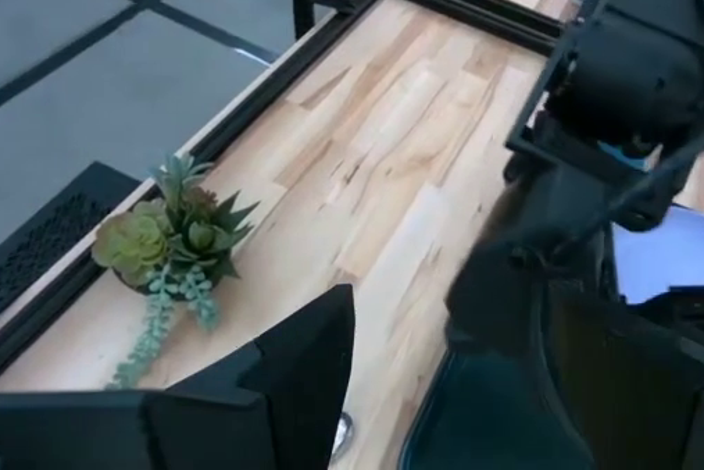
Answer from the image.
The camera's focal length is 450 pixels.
gripper advance to level with the small potted plant: 0.258 m
the small potted plant sideways distance from gripper: 0.220 m to the left
